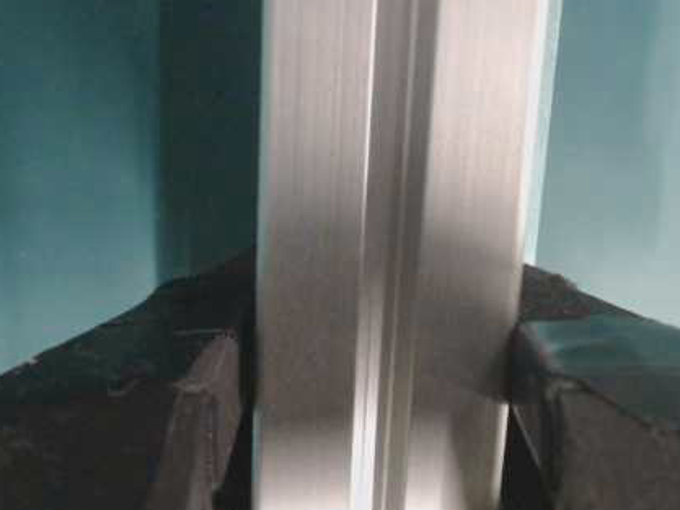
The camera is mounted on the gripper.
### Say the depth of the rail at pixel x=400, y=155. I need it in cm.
11.4 cm.

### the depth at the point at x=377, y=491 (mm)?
125 mm.

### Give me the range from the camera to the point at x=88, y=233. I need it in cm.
15.7 cm.

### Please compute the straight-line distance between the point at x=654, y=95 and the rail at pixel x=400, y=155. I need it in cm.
5.3 cm.

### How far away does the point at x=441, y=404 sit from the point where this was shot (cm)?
11.7 cm.

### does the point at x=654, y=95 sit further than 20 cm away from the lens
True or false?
False.

